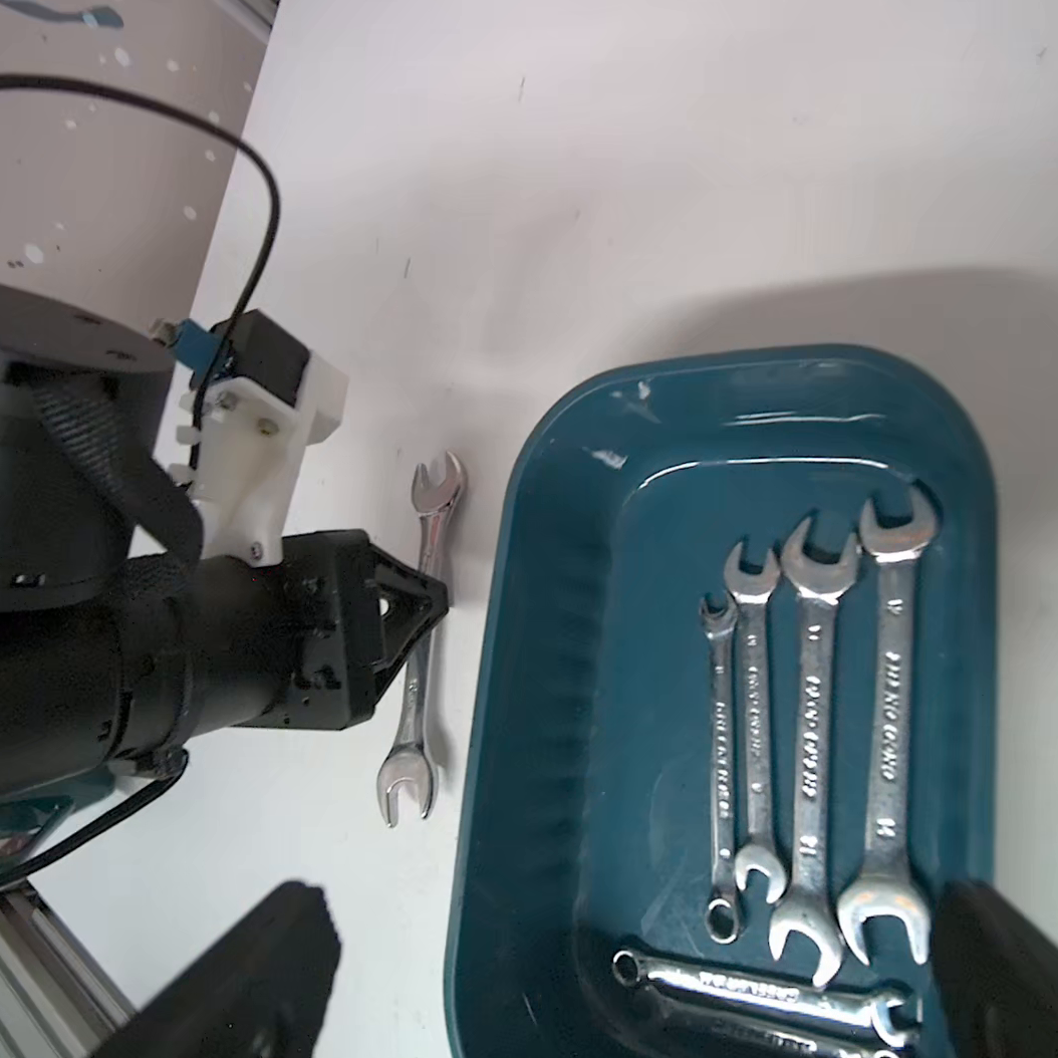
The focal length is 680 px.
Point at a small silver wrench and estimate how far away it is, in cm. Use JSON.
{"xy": [853, 1009], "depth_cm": 22.2}
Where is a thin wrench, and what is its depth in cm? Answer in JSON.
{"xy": [753, 587], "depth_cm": 26.4}
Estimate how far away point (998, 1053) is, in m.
0.081
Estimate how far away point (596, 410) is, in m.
0.254
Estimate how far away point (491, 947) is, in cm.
24.3
